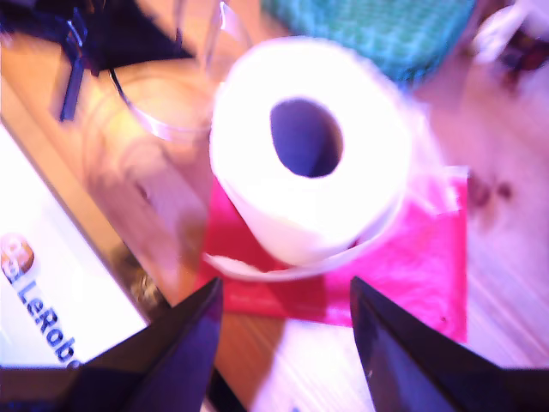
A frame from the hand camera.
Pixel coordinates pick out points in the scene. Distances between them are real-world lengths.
Euclidean the point at (435, 169)–the point at (393, 28)	14.5 cm
the point at (393, 28) depth	38.4 cm
camera range to the point at (523, 251)	37.6 cm
the point at (491, 301) depth from viewpoint	36.6 cm
camera depth of the point at (178, 185)	40.7 cm
the point at (491, 301) / the point at (259, 368) distance	22.6 cm
